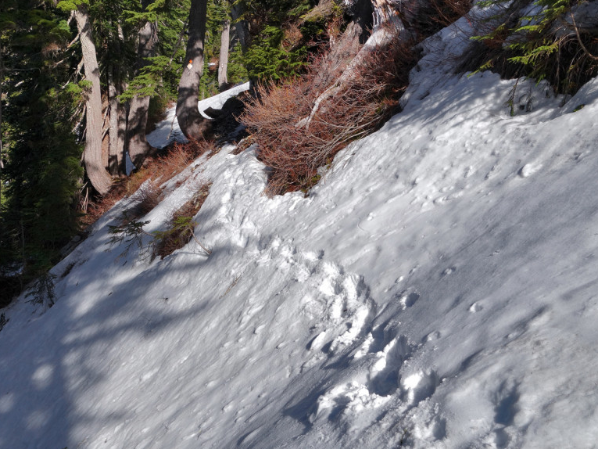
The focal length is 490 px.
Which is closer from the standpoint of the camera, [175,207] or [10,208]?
[175,207]

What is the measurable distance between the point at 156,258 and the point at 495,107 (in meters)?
6.02

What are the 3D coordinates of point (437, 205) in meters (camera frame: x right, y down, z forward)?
(1.33, -0.19, 4.77)

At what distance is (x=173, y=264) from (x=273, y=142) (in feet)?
8.53

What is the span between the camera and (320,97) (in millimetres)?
7516

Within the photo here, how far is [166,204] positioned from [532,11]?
715 cm

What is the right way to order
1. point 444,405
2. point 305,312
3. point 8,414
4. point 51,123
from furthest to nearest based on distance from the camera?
point 51,123
point 8,414
point 305,312
point 444,405

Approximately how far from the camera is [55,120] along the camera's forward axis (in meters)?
14.7

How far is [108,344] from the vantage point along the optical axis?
7.56m

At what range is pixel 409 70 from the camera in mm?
7289

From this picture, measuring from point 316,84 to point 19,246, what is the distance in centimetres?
1048

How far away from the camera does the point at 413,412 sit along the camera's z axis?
2672 millimetres

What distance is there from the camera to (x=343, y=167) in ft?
21.4

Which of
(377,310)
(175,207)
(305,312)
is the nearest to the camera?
(377,310)

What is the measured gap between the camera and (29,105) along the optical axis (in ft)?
48.2

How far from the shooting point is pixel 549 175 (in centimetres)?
399

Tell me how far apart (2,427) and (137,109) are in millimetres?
11015

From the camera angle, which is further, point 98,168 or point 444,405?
point 98,168

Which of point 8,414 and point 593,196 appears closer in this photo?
point 593,196

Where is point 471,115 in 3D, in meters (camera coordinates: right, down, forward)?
(1.89, -1.20, 5.46)

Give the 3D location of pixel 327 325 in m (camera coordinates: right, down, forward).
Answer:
(0.25, 0.91, 4.41)

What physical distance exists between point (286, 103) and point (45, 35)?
313 inches

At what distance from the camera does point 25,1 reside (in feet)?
41.3
